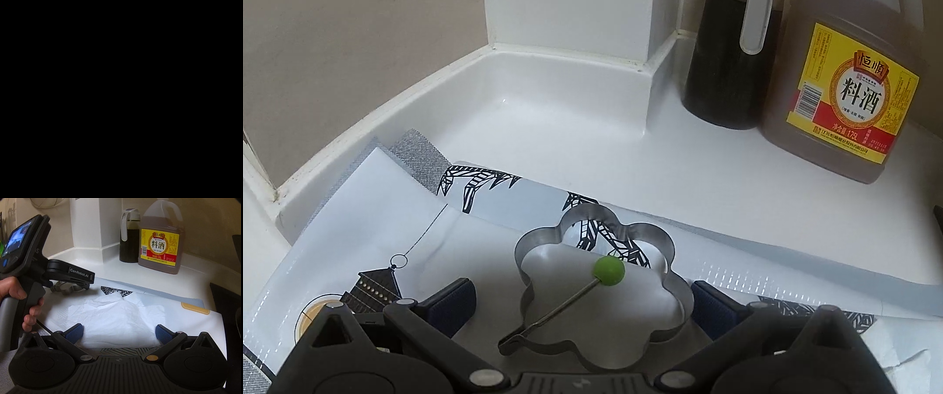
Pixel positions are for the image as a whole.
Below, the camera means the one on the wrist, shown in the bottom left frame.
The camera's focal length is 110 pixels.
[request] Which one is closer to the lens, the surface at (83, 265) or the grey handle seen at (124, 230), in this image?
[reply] The nearer one is the grey handle seen at (124, 230).
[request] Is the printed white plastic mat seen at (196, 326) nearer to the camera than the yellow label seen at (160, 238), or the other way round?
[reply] I'd say the printed white plastic mat.
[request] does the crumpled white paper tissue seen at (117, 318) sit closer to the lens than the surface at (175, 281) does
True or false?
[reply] true
